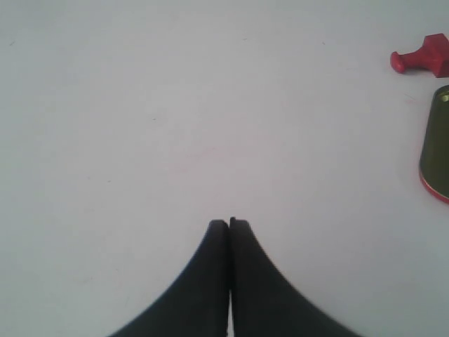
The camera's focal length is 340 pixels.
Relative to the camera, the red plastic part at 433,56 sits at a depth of 33.6 cm.
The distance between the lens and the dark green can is 26.8 cm.
